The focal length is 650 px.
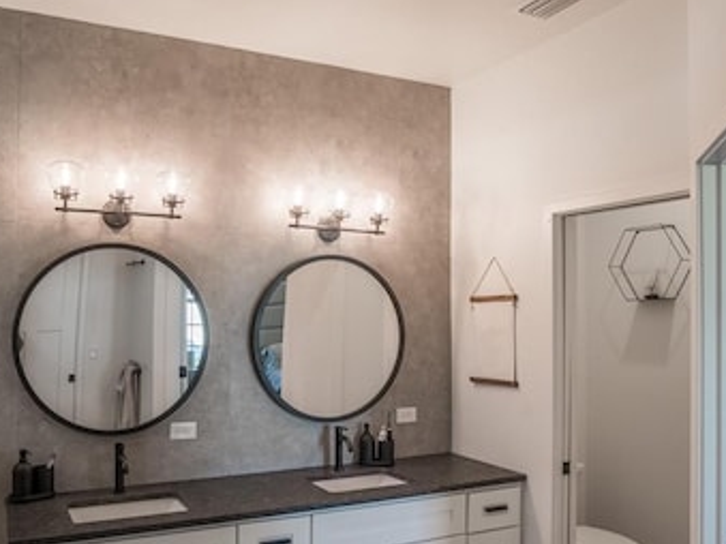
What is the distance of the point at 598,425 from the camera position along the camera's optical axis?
13.4ft

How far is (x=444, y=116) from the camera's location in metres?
3.68

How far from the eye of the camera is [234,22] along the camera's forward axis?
285cm

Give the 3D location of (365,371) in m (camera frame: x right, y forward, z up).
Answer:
(0.00, 3.32, -0.52)

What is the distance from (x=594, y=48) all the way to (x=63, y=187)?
91.5 inches

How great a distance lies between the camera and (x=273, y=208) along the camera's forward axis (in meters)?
3.14

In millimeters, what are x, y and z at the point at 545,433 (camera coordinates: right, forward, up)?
(820, 2973, -746)

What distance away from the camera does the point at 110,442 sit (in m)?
2.66

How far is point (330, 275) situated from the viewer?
327cm

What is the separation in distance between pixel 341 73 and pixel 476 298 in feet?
4.42

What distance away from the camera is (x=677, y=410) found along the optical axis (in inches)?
144

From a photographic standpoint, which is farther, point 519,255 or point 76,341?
point 519,255

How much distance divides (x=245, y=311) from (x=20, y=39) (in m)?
1.49

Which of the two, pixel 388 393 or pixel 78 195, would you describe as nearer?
pixel 78 195

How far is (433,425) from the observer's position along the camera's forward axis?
138 inches

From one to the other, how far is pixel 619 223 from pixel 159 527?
3187 mm

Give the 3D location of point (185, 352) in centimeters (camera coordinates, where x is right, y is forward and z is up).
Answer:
(-81, 284, -37)

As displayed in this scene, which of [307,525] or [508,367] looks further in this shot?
[508,367]

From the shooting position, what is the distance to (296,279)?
3.17m

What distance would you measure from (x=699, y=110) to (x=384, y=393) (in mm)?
1917

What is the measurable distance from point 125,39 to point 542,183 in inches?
78.5
